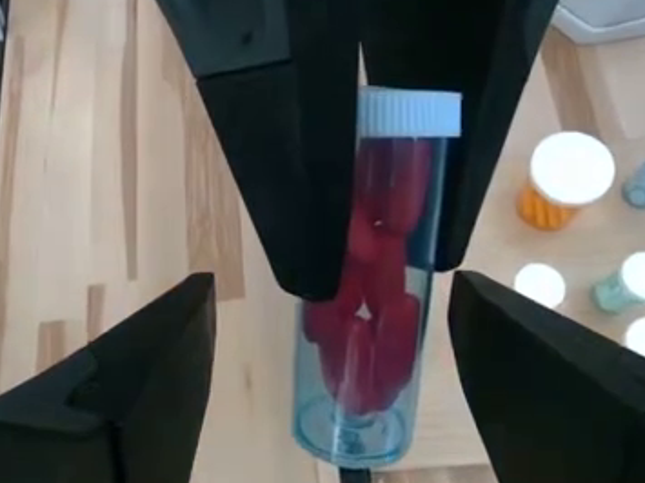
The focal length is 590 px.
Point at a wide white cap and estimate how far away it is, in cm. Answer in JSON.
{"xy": [573, 164], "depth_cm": 33.9}
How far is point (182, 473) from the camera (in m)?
0.085
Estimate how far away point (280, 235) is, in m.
0.088
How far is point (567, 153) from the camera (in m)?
0.342
